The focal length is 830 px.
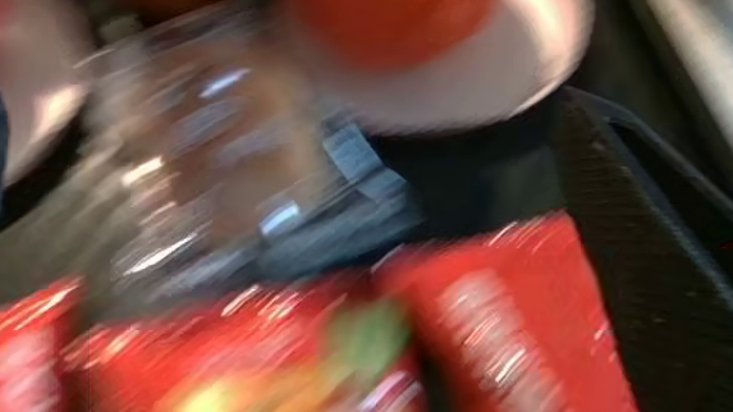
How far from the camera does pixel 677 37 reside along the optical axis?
29.3 centimetres

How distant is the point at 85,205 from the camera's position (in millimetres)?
258

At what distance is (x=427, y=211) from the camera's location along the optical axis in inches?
10.34

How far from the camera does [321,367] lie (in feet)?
0.71

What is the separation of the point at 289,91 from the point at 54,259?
90mm

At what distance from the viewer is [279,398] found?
211 mm

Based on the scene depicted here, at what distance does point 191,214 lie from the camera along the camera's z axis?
0.790ft

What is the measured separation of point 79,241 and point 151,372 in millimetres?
62

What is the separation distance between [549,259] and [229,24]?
0.394ft

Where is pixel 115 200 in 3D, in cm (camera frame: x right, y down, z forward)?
(-7.9, -0.2, 25.7)

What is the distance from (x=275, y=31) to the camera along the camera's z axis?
0.27m

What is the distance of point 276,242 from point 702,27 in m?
0.17

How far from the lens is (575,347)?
225 mm

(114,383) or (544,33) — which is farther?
(544,33)

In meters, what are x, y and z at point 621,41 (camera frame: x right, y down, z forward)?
(0.083, -0.056, 0.295)

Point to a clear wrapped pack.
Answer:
(212,147)

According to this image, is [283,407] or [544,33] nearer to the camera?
[283,407]
